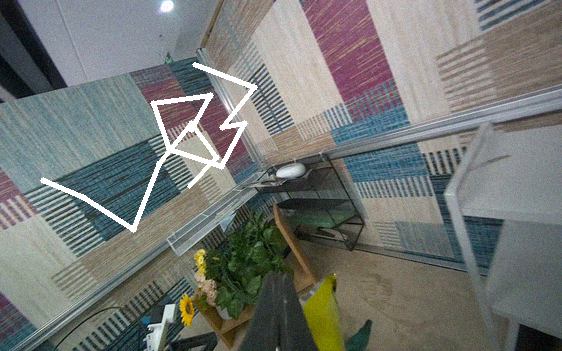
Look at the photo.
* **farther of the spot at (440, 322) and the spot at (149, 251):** the spot at (149, 251)
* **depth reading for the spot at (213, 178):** 0.848m
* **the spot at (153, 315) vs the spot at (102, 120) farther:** the spot at (102, 120)
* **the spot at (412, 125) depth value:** 0.471m
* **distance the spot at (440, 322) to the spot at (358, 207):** 0.347m
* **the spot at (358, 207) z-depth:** 0.722m
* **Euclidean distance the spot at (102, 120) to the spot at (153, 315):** 0.587m
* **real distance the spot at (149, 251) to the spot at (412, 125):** 0.859m
